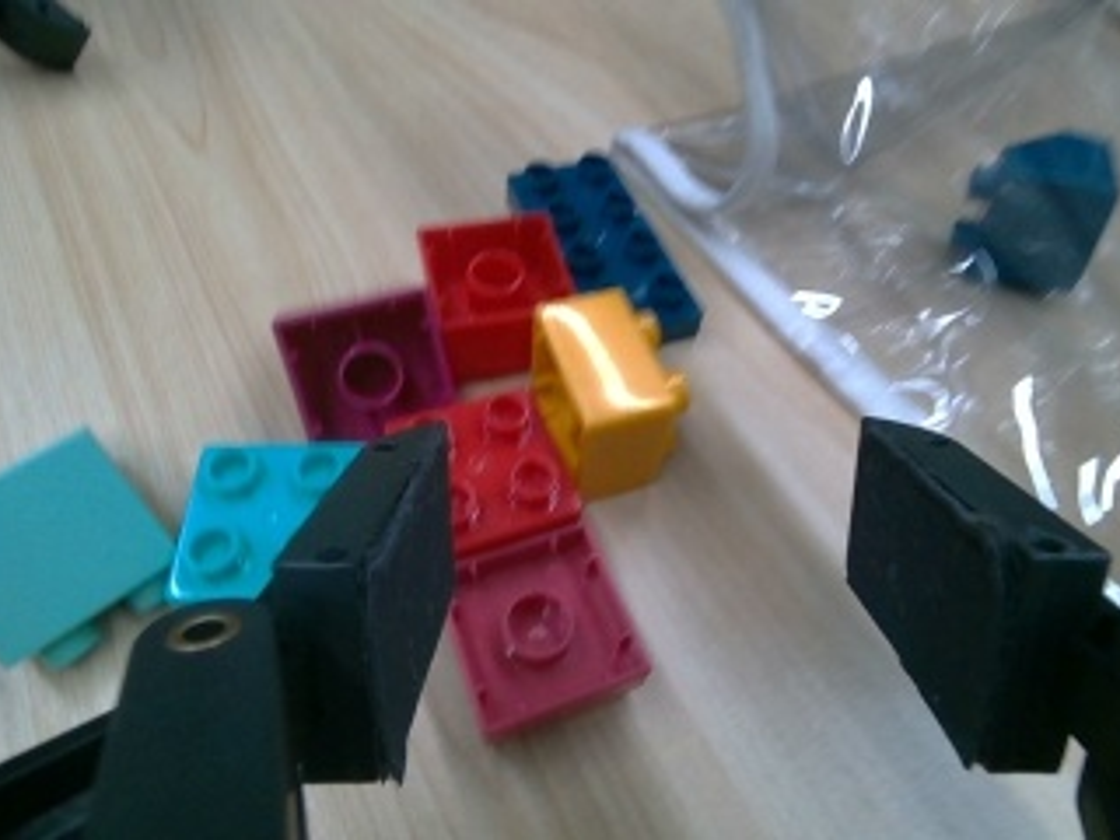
> For this image, determine the depth of the turquoise brick at pixel <246, 516>. Use m. Round it. Tell me briefly.
It's about 0.14 metres away.
> How long is it, the yellow brick at pixel <610, 390>? Use m. Round it. Tell me briefly.
It's about 0.04 metres long.
> Between the dark blue brick at pixel <610, 236> and the yellow brick at pixel <610, 390>, which is further from where the shot was taken? Tell me briefly.
It would be the dark blue brick.
> Measure how far the dark blue brick at pixel <610, 236> and the yellow brick at pixel <610, 390> are from each other. Use m. Round it. Tell me briefly.
Estimated: 0.07 metres.
